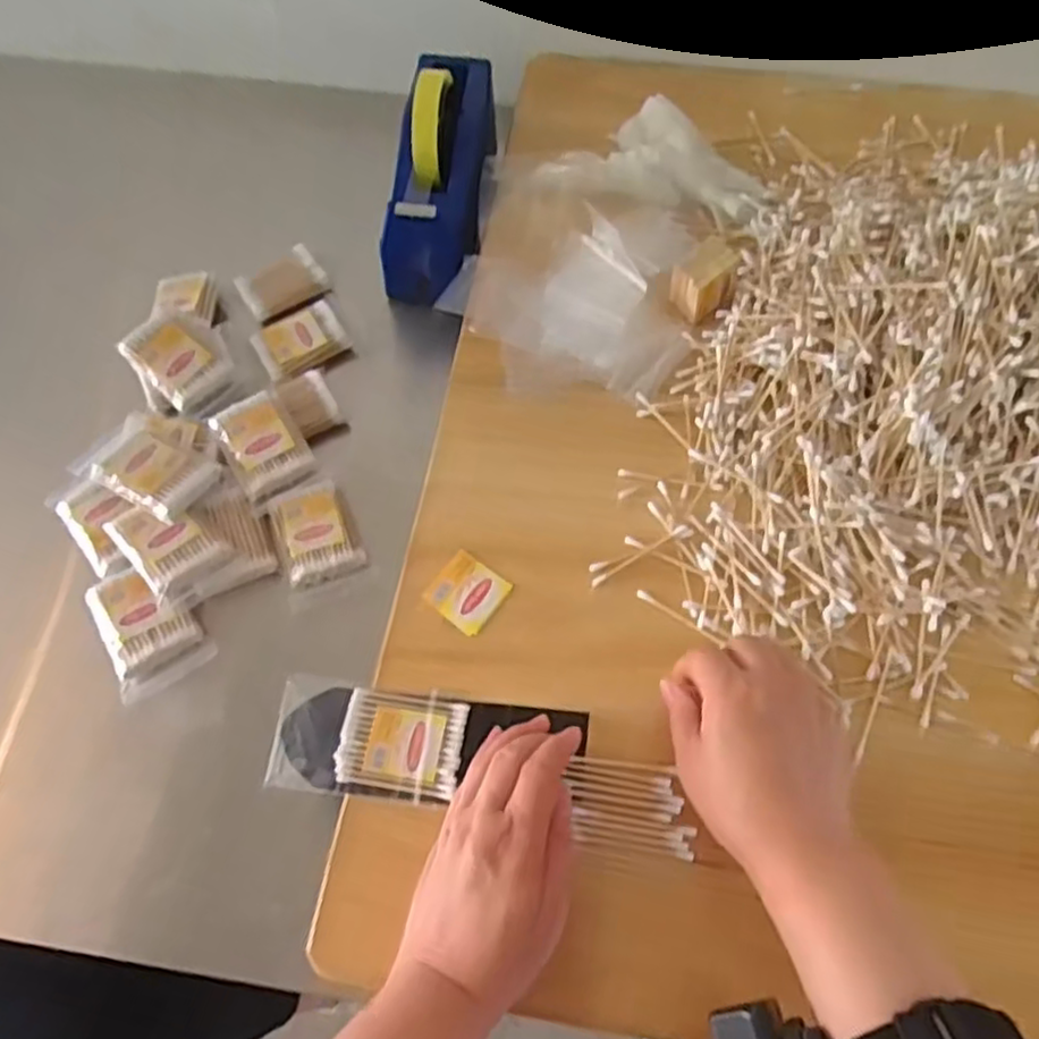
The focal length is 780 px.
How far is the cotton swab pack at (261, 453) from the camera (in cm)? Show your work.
Endpoints: (237, 402), (288, 487)
Actual size ≈ 7.6 cm
Size in pixels = √((288 − 237)² + (487 − 402)²) = 99 px
Depth = focal length × actual size / size in pixels = 780 × 7.6 / 99 = 59.9 cm
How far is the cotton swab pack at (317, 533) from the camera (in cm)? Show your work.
Endpoints: (299, 485), (332, 579)
Actual size ≈ 7.4 cm
Size in pixels = √((332 − 299)² + (579 − 485)²) = 100 px
Depth = focal length × actual size / size in pixels = 780 × 7.4 / 100 = 57.7 cm
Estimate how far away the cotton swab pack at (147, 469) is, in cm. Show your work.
Endpoints: (127, 417), (206, 493)
Actual size ≈ 8.1 cm
Size in pixels = √((206 − 127)² + (493 − 417)²) = 110 px
Depth = focal length × actual size / size in pixels = 780 × 8.1 / 110 = 57.4 cm
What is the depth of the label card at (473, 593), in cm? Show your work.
Endpoints: (487, 566), (445, 619)
Actual size ≈ 4.5 cm
Size in pixels = √((487 − 445)² + (619 − 566)²) = 68 px
Depth = focal length × actual size / size in pixels = 780 × 4.5 / 68 = 51.6 cm
